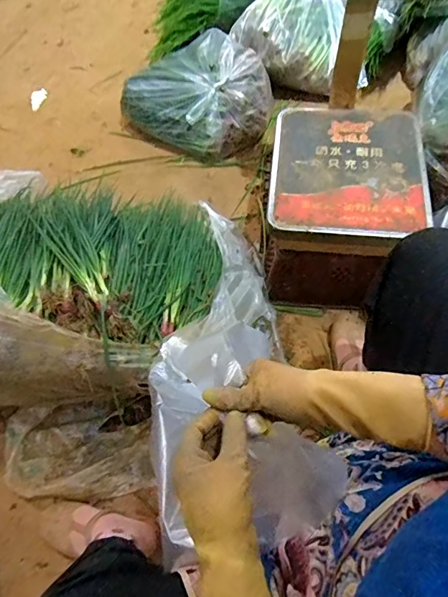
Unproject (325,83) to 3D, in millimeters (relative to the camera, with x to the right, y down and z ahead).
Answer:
(296, -626, 1191)

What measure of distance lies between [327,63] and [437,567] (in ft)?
4.263

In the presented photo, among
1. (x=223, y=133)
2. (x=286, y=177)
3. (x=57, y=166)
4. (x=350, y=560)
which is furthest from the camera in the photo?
(x=57, y=166)

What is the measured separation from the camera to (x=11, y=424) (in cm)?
80.5

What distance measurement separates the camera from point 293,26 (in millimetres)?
1161

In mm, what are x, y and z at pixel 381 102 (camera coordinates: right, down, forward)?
(471, -585, 1222)

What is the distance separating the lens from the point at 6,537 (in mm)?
768

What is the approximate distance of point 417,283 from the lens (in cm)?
52.7

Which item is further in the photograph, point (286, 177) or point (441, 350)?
point (286, 177)

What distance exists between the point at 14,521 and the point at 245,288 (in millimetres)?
634

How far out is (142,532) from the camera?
692 mm

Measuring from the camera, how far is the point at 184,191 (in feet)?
3.661

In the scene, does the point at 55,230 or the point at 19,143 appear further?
the point at 19,143

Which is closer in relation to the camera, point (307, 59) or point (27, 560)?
point (27, 560)

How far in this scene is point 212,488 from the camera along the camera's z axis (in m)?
0.324

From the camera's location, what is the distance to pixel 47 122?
1.275m

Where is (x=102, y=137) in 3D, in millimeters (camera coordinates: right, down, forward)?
(-364, -483, 1224)

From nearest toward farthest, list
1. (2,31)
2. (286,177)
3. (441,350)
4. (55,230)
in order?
(441,350)
(55,230)
(286,177)
(2,31)

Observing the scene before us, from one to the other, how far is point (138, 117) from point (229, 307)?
73.3 cm

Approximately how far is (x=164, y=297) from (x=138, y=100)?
2.285 ft

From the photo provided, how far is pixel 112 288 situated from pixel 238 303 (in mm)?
230

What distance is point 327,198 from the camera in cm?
77.0

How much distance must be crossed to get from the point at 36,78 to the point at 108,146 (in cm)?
43.8
